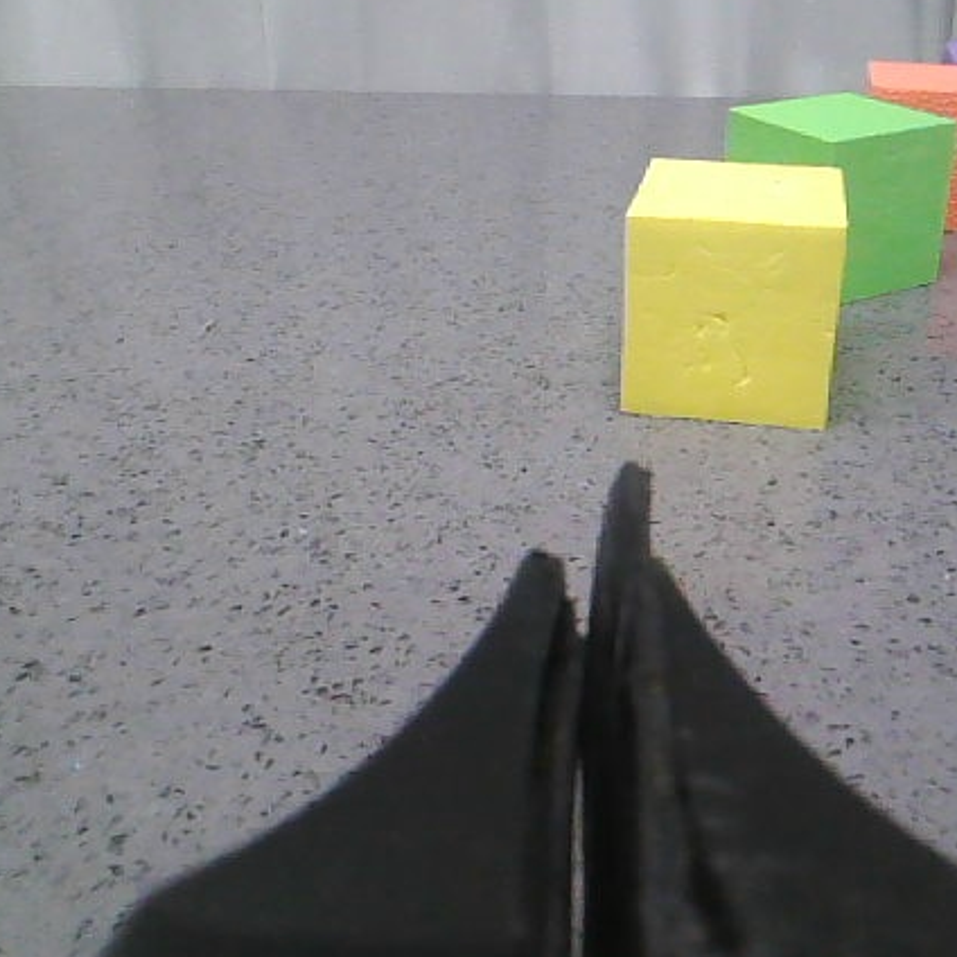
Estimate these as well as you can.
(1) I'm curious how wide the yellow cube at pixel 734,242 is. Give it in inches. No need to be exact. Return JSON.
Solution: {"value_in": 2}
